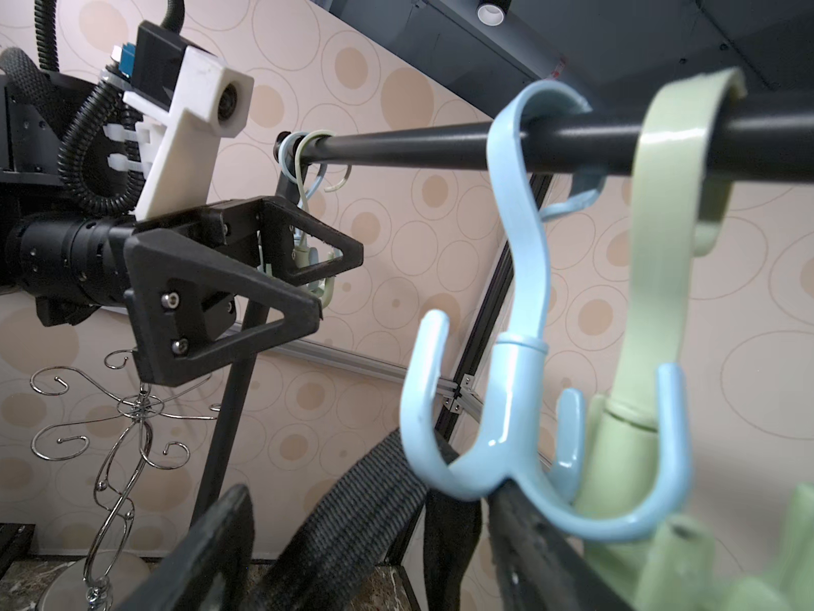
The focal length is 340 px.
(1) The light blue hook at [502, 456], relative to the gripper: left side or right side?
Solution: Right
